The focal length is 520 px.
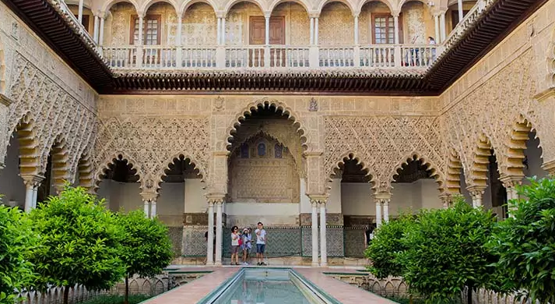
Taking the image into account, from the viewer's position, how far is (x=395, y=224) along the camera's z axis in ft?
31.9

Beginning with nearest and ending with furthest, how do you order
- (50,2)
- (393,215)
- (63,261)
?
(63,261) → (50,2) → (393,215)

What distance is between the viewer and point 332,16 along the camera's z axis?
14868 mm

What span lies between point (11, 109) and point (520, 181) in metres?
9.30

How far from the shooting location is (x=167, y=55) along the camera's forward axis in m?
13.5

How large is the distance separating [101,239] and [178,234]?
29.2 feet

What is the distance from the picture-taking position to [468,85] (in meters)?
11.5

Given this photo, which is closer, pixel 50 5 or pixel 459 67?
pixel 50 5

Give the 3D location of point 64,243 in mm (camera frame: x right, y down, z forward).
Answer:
(-2616, 1122, 6407)

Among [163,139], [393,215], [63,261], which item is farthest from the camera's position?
[393,215]

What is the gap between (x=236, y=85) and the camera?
1317 centimetres

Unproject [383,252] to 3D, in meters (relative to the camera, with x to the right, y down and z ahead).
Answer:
(1.90, 1.81, 9.43)

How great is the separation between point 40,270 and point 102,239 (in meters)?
0.79

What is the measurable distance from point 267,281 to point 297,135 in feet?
17.5

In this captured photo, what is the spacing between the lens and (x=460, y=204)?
709 cm

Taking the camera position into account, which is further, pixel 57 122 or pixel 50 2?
pixel 57 122

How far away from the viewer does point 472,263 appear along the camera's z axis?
6632mm

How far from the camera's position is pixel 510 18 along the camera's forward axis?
9336mm

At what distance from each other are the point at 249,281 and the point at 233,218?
512 centimetres

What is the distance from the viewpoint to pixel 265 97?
13.3 m

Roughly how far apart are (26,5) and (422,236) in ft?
24.4

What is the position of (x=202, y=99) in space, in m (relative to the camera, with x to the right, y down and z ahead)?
(-1.90, -1.34, 13.30)
